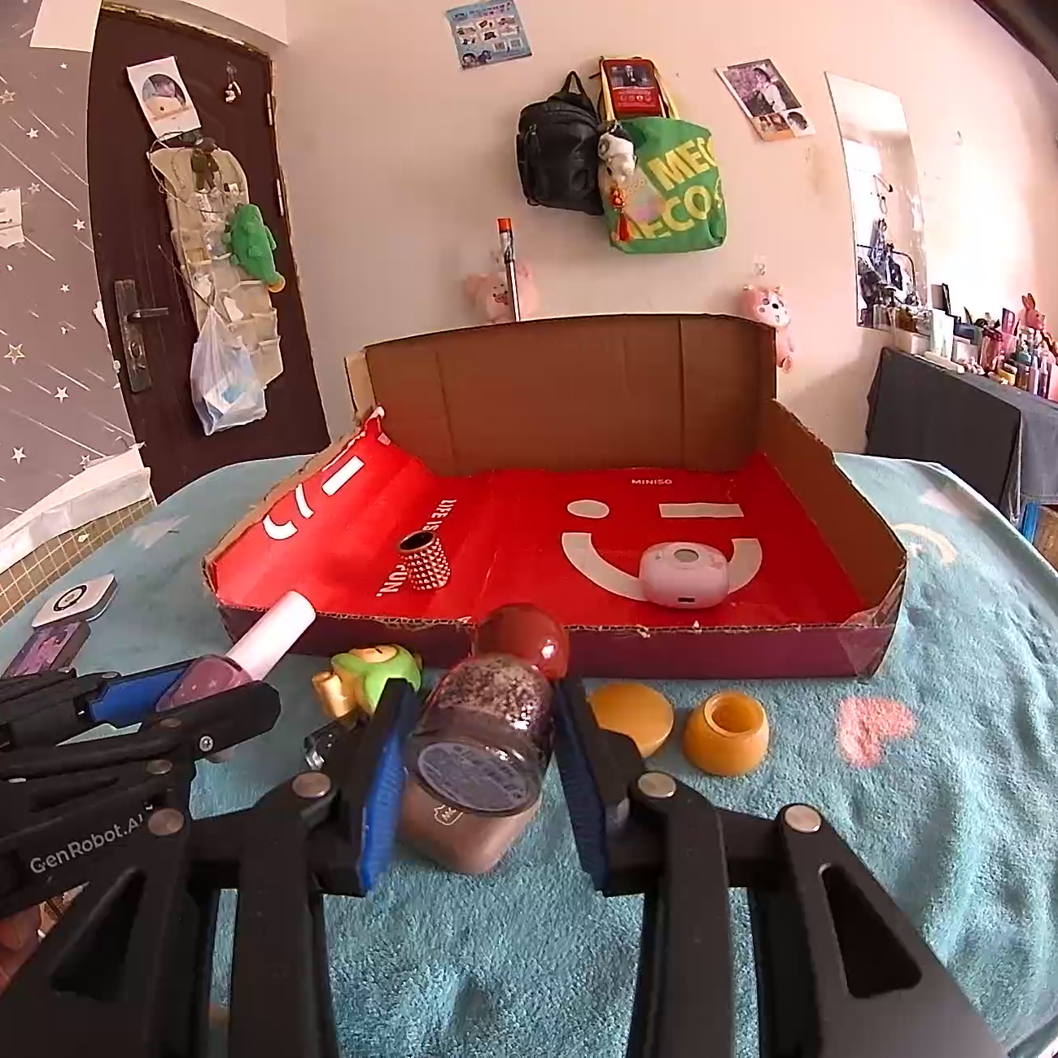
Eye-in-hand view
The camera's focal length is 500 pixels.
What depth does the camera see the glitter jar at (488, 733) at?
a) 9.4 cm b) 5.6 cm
a)
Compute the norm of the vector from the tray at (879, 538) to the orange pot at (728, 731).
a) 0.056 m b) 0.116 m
b)
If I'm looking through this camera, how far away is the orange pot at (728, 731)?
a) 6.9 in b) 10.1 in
a)
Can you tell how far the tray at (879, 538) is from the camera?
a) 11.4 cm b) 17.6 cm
b)
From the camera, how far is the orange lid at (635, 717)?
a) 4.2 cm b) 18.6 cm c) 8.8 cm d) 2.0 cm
b)
